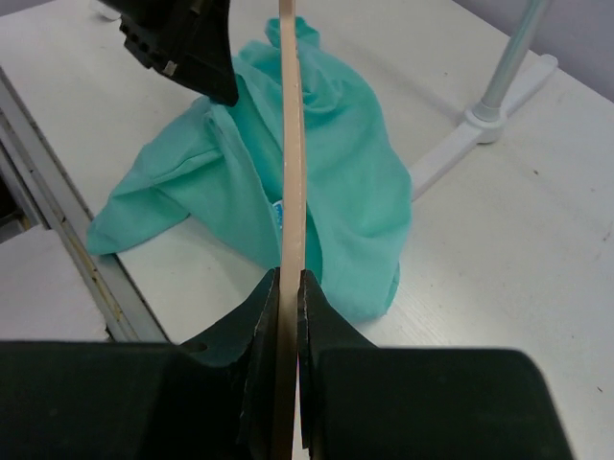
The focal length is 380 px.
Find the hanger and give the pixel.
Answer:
(290, 144)

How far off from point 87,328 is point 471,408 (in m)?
0.409

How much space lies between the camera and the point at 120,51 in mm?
563

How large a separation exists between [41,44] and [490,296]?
0.713 meters

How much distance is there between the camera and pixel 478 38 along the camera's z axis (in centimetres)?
62.6

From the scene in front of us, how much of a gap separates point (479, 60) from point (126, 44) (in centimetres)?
53.9

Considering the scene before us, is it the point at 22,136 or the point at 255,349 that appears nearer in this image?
the point at 255,349

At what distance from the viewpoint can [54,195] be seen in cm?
44.3

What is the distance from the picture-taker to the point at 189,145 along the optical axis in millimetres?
352

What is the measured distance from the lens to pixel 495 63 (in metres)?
0.596

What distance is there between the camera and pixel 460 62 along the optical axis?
23.35 inches

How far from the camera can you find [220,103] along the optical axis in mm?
334

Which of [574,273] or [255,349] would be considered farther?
[574,273]

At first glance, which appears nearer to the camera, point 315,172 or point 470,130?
point 315,172

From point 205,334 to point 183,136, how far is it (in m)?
0.311

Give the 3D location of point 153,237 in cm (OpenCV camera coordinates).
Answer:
(-17.2, 0.2, 41.6)

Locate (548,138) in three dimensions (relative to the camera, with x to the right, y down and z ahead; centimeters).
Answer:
(33.9, -13.7, 52.3)

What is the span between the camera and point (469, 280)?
1.351 feet
